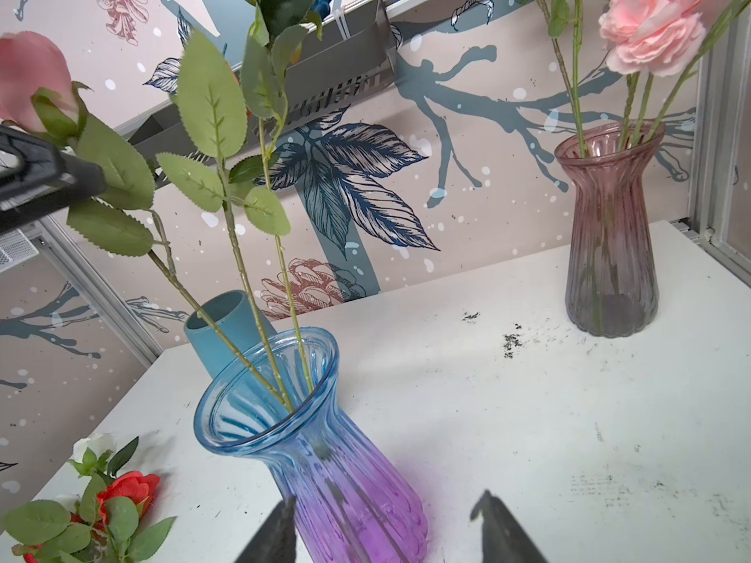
**Question:** Which way along the image's horizontal axis does the pink rose need to go to meet the vase? Reply with left or right.
**Answer:** right

**Question:** The vase stays where it is. Does the pink rose need to move up or down in the image to get there?
**Answer:** down

